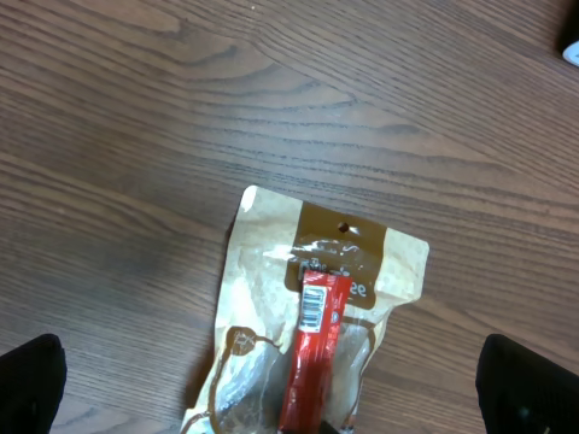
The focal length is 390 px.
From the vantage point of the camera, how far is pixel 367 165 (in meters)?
0.297

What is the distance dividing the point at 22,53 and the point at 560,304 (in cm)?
46.3

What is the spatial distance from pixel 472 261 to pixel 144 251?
26.0 centimetres

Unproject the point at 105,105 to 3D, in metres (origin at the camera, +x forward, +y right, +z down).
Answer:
(0.249, -0.121, -0.073)

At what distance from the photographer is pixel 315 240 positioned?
0.922 ft

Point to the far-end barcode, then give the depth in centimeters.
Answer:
(314,300), 26.5 centimeters

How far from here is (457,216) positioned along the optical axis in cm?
32.2

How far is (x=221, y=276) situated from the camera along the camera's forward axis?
11.27 inches

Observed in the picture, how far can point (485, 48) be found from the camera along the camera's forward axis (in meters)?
0.302

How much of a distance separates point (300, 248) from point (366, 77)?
0.132 m

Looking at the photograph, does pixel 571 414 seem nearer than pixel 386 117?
Yes

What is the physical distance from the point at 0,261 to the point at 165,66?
0.171 metres

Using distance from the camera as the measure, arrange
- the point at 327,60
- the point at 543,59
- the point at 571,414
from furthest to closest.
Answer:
the point at 543,59, the point at 327,60, the point at 571,414

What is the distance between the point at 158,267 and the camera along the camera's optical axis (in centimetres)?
27.5

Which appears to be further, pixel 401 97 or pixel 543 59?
pixel 543 59

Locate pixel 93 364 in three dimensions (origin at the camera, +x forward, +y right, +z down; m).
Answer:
(0.276, -0.144, 0.108)

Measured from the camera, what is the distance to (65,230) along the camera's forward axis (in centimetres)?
25.6

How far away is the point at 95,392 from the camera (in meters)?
0.280
